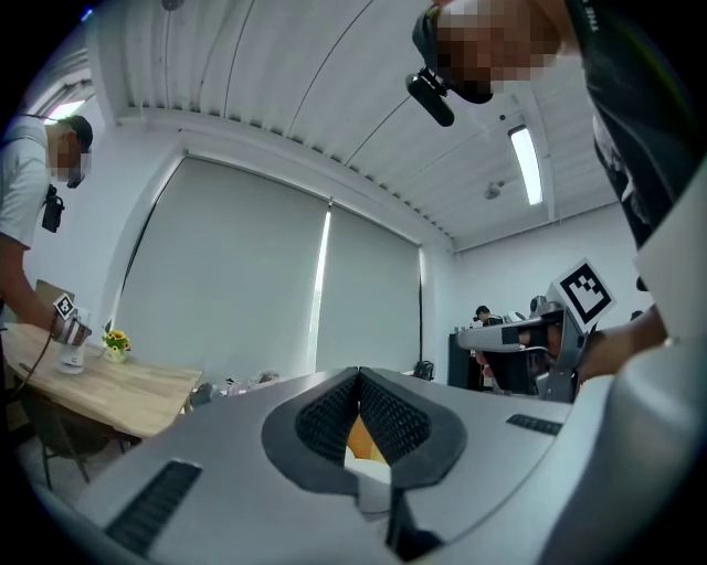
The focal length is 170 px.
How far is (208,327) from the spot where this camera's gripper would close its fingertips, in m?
1.565

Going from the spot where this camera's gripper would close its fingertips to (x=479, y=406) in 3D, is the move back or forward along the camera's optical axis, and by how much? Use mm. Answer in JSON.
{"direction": "back", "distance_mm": 55}

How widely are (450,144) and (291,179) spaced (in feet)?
5.791

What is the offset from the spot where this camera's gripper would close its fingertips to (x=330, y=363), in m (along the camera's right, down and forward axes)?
(-0.252, 0.746, 1.453)

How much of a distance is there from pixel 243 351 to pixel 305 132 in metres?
2.209

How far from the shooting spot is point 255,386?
40.90 inches

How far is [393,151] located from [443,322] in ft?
8.234

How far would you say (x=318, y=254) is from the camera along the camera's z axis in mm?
1770

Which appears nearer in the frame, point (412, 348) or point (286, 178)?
point (286, 178)

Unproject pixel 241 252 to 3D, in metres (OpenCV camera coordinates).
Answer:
(-1.028, -0.284, 1.327)

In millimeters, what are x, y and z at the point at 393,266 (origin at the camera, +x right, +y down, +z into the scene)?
(554, -247, 2370)

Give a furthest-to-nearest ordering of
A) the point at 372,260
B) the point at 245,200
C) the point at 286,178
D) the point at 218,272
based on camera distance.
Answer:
1. the point at 372,260
2. the point at 286,178
3. the point at 245,200
4. the point at 218,272

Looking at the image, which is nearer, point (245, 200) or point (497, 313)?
point (245, 200)

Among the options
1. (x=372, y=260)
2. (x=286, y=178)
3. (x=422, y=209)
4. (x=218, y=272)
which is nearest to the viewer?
(x=218, y=272)

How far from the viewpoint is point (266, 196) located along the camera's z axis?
60.18 inches

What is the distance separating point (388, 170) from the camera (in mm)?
1806

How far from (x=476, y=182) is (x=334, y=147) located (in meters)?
1.831

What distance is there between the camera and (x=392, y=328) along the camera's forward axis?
2.138 m

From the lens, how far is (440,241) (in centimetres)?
283.6

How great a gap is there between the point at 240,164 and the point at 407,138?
5.777ft

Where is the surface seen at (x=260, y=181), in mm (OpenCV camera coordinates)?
(-1030, -1108, 1503)

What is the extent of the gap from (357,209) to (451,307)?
2273 millimetres

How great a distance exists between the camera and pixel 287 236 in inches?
63.17

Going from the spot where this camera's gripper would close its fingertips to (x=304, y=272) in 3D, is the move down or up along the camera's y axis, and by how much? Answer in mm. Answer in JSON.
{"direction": "up", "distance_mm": 170}

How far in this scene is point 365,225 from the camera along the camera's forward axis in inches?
86.75

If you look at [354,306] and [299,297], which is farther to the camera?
[354,306]

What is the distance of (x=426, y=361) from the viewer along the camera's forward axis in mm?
2291
